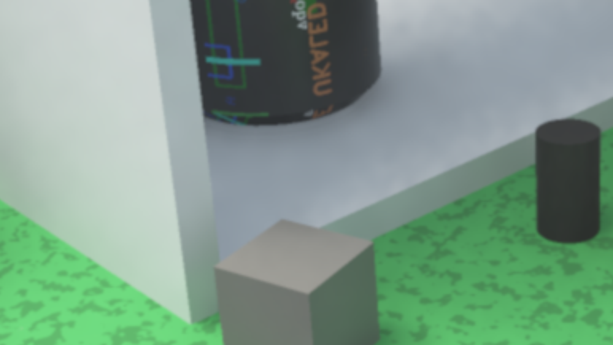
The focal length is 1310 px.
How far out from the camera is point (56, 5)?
1.151 ft

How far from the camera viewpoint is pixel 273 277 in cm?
31.0

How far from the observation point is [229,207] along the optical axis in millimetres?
385

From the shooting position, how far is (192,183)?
0.335 meters

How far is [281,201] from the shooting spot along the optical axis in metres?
0.386
